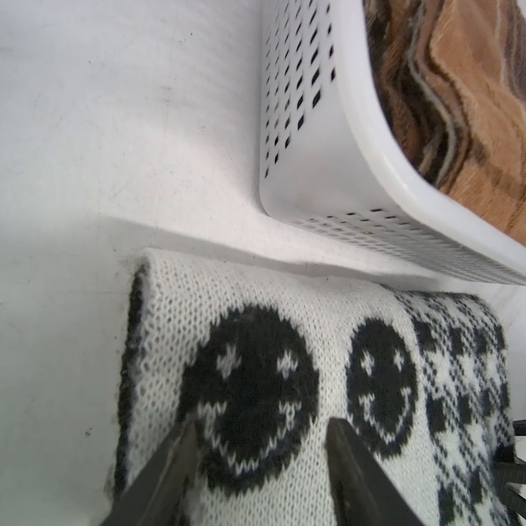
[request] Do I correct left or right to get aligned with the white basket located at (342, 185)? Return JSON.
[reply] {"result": "right"}
